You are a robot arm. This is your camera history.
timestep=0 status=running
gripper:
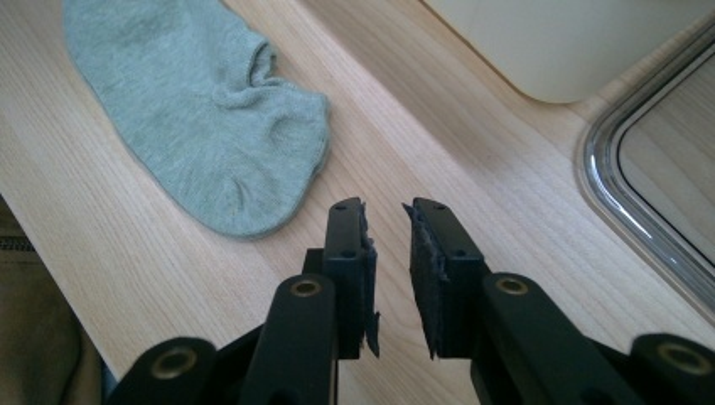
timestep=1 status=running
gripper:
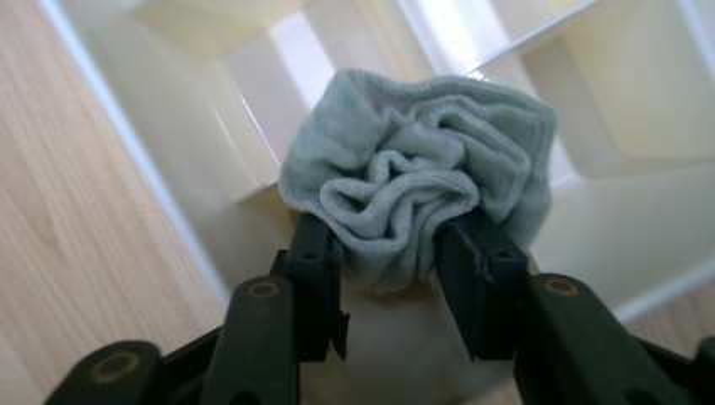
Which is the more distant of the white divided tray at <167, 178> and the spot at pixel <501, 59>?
spot at pixel <501, 59>

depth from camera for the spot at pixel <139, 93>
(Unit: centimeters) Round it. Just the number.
8

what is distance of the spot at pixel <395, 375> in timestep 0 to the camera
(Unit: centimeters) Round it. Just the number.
15

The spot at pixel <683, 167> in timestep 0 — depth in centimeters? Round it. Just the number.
16

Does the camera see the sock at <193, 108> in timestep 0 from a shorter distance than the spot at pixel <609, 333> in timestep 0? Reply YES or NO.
NO

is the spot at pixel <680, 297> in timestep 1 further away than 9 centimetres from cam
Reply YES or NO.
YES

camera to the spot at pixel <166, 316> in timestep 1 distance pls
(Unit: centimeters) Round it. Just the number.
15

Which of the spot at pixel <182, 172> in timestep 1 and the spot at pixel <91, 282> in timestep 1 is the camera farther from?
spot at pixel <91, 282> in timestep 1

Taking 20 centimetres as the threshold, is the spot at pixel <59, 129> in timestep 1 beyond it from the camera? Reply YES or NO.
NO

